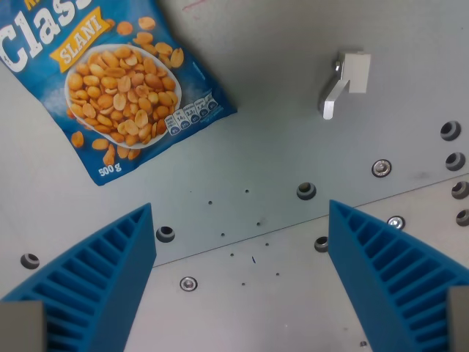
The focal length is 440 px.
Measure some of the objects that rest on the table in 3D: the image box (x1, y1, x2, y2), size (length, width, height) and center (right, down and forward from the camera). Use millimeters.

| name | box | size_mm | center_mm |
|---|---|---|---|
| white metal bracket | [319, 52, 371, 120] | [55, 28, 21] | [88, -73, 360] |

